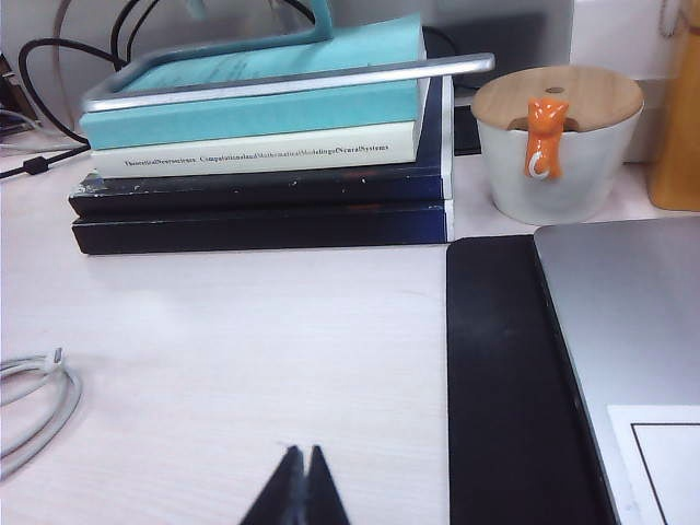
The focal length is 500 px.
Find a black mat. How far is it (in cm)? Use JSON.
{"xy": [510, 372], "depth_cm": 26.0}
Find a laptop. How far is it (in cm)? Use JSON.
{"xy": [628, 328], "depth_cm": 25.7}
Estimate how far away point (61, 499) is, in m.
0.234
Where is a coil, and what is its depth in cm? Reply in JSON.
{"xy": [34, 409], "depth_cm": 28.1}
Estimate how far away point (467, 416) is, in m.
0.241
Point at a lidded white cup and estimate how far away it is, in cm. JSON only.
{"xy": [556, 141], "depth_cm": 29.5}
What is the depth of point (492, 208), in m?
0.377
